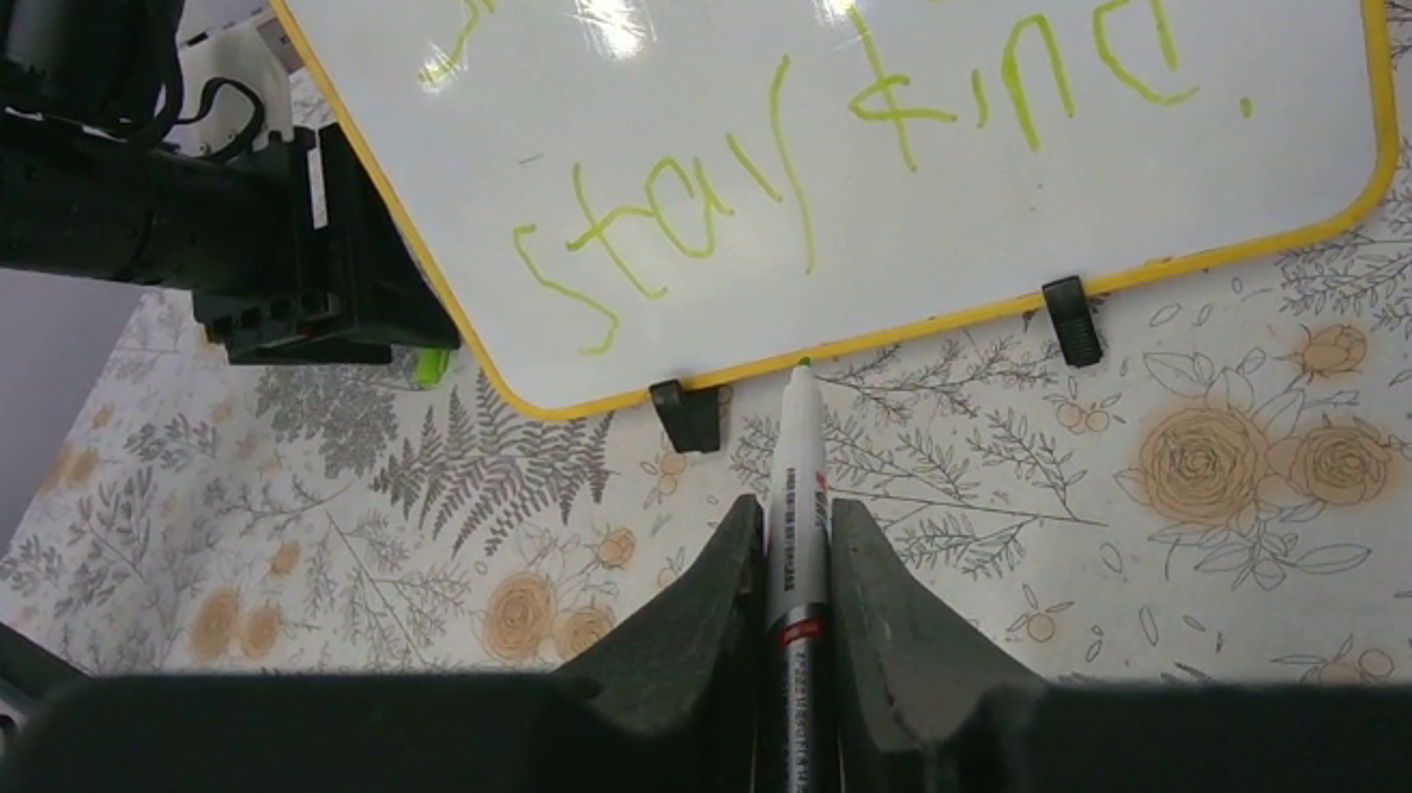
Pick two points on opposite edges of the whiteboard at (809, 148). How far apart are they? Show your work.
Actual size ≈ 36.2 cm
Endpoints: (357, 148), (1398, 148)
Size in pixels = 1398 - 357 = 1041 px
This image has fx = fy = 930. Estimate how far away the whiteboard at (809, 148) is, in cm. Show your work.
Depth = focal length × actual size / size in pixels = 930 × 36.2 / 1041 = 32.3 cm
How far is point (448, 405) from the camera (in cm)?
48.4
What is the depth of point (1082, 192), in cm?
30.2
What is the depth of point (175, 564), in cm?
53.7
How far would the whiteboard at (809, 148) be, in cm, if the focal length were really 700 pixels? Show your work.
Depth = focal length × actual size / size in pixels = 700 × 36.2 / 1041 = 24.3 cm
